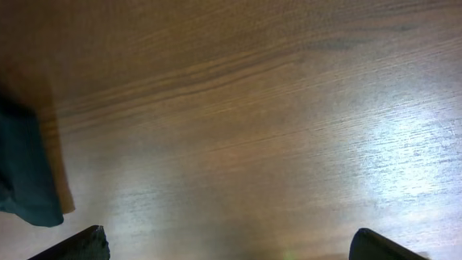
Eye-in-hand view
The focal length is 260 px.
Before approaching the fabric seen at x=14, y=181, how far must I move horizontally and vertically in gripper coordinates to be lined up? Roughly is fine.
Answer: The in-plane displacement from the gripper axis to the fabric seen at x=14, y=181 amounts to 29 cm left and 12 cm down.
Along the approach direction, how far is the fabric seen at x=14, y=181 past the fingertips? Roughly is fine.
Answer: Counting only the direction the gripper points, the fabric is ahead of the jaw tips by 22 cm.
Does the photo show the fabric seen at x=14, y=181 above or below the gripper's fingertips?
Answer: The fabric seen at x=14, y=181 appears above the gripper's fingertips in the photo.
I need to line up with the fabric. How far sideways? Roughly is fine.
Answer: The left-right offset of the fabric with respect to the end effector is 29 cm left.
